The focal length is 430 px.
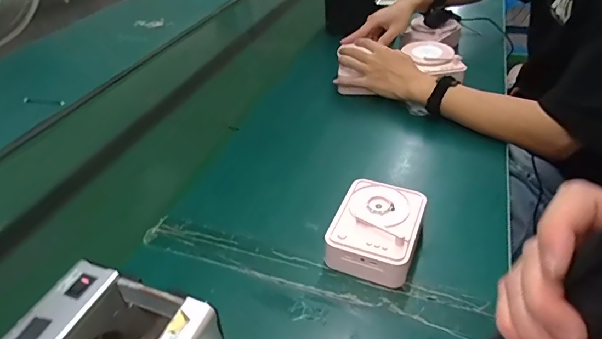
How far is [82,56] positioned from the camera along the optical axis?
1097 millimetres

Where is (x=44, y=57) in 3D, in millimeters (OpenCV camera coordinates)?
(-604, -263, 1008)

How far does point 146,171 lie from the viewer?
0.896 metres

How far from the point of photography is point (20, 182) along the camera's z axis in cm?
80.6

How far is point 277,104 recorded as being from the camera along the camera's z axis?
32.18 inches

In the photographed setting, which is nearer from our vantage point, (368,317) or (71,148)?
(368,317)

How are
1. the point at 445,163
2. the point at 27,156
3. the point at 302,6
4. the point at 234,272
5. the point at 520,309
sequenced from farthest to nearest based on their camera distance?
1. the point at 302,6
2. the point at 27,156
3. the point at 445,163
4. the point at 234,272
5. the point at 520,309

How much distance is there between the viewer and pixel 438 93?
727 mm

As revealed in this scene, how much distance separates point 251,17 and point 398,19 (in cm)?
107.1

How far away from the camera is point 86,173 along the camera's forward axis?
878mm

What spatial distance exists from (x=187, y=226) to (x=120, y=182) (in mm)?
393

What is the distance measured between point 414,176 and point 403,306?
237 millimetres

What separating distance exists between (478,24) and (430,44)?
9.56 inches

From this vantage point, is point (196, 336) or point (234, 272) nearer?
point (196, 336)

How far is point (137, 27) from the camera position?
1255 millimetres

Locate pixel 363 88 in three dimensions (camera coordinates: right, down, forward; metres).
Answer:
(0.117, -0.151, 0.798)

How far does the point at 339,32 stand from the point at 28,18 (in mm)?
955

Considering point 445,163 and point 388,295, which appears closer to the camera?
point 388,295

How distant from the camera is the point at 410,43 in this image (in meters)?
0.921

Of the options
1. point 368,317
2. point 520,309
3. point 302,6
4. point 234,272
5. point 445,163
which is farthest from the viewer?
point 302,6

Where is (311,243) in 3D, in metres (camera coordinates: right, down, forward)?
(0.014, 0.093, 0.541)

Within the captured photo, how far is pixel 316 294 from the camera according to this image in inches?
18.90

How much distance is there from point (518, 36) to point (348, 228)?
2.478 meters
